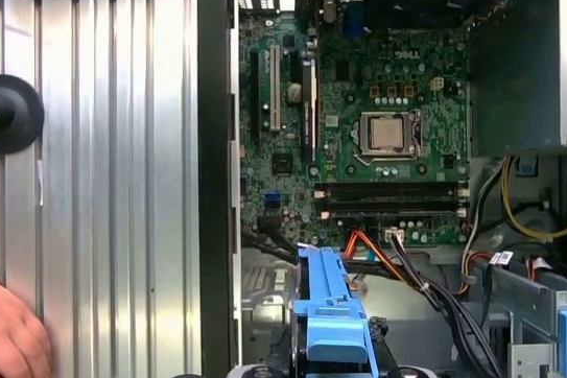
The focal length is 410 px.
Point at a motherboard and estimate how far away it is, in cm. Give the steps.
Position in the image: (355, 118)
Opposite edges: (353, 33), (353, 228)
Size in the image = 228 − 33 = 195 px
True size ≈ 20.3 cm
Depth = focal length × true size / size in the image = 410 × 20.3 / 195 = 42.7 cm
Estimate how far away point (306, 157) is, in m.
0.396
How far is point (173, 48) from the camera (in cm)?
44.1
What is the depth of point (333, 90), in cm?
43.2
